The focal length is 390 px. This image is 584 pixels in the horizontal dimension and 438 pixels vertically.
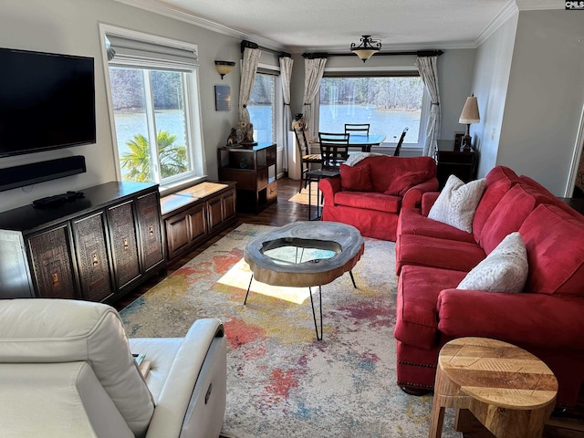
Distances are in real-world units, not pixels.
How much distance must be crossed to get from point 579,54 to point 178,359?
15.1 feet

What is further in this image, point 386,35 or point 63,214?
point 386,35

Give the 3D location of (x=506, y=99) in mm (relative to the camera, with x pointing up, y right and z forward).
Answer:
(1264, 2281, 4148)

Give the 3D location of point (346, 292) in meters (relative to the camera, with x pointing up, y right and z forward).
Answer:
(-0.62, 0.46, 3.29)

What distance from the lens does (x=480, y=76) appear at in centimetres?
612

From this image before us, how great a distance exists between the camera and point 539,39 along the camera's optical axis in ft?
12.8

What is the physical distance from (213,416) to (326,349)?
1102mm

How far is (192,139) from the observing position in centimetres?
491

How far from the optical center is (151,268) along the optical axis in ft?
11.3

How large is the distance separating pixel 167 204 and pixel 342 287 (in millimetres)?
1961

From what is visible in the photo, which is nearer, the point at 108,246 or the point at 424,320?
the point at 424,320

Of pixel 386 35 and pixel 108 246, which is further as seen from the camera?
pixel 386 35

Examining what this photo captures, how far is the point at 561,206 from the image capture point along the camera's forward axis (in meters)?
2.52

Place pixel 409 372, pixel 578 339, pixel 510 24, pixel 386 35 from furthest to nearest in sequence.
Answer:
pixel 386 35
pixel 510 24
pixel 409 372
pixel 578 339

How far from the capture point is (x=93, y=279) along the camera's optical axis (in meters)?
2.81

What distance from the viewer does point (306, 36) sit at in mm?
6145

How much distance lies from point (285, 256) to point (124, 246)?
4.23ft

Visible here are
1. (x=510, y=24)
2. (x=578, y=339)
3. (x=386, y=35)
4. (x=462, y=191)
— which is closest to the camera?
(x=578, y=339)

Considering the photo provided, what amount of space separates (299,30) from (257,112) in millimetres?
1697

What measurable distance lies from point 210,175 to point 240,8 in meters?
2.09

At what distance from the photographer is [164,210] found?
3.79 metres

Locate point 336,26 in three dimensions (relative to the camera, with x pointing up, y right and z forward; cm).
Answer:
(252, 58, 511)

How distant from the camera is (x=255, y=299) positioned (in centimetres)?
317
